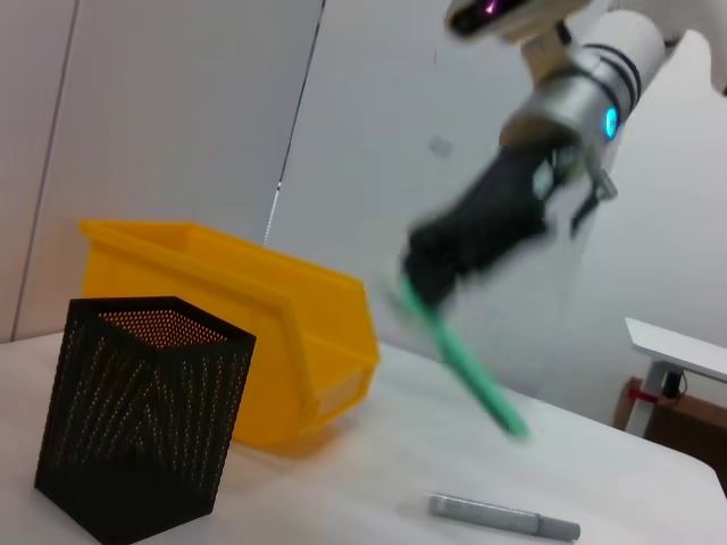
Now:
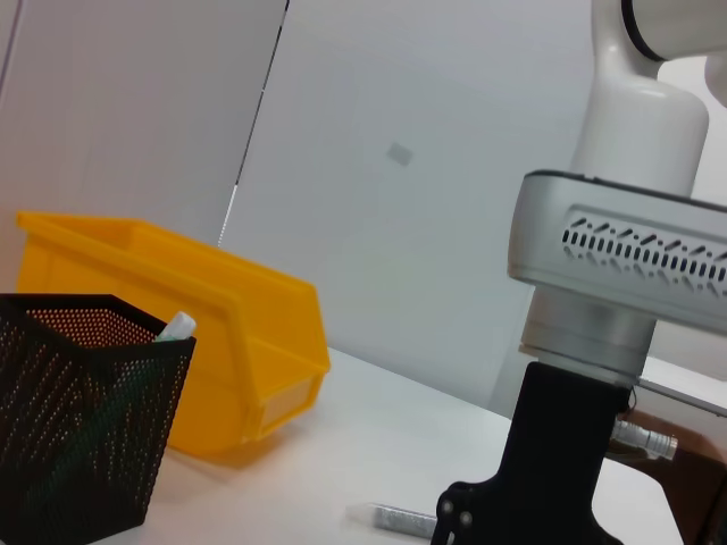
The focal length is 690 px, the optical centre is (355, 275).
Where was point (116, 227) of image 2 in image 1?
[171, 231]
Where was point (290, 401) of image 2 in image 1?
[344, 394]
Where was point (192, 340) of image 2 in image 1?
[252, 337]
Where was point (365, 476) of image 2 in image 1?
[419, 465]
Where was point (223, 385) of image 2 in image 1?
[280, 380]
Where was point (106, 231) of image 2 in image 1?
[162, 235]
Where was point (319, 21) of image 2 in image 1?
[358, 19]
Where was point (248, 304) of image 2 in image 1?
[299, 301]
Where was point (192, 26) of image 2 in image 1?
[235, 32]
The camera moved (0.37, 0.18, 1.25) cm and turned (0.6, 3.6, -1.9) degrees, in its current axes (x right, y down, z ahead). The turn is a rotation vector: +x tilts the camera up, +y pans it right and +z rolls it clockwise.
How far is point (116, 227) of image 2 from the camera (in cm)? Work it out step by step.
Match in image 1: (171, 231)
Lens distortion: small
With the camera's turn undone = (171, 231) rotated by (-0.6, -3.6, 1.9) degrees = (125, 231)
Disparity in x = 125 - 116 = 9 px, too small to triangulate
Depth by eye ≈ 58.5 cm
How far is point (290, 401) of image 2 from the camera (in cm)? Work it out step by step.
Match in image 1: (344, 394)
Lens distortion: small
With the camera's turn undone = (344, 394) rotated by (-0.6, -3.6, 1.9) degrees = (296, 401)
Disparity in x = 296 - 290 = 6 px, too small to triangulate
Depth by eye ≈ 51.4 cm
